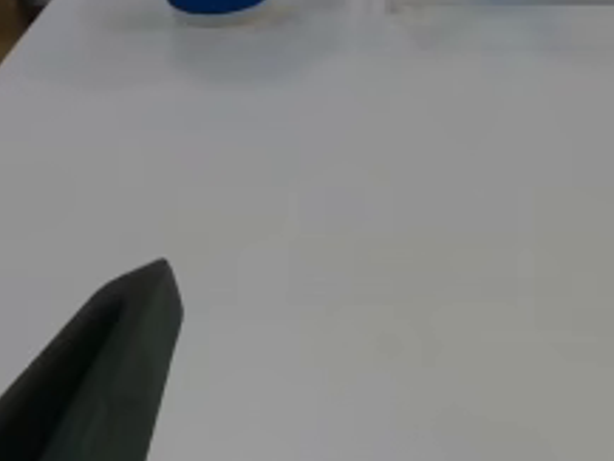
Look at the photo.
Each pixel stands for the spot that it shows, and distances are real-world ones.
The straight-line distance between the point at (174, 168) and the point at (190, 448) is 16 centimetres.
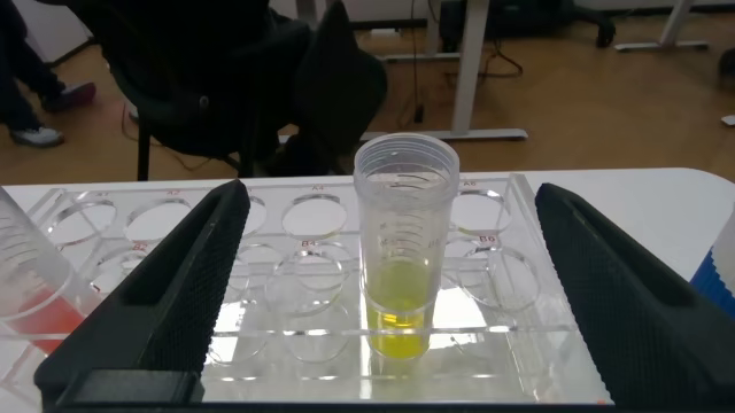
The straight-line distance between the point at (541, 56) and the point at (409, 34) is 93 centimetres.
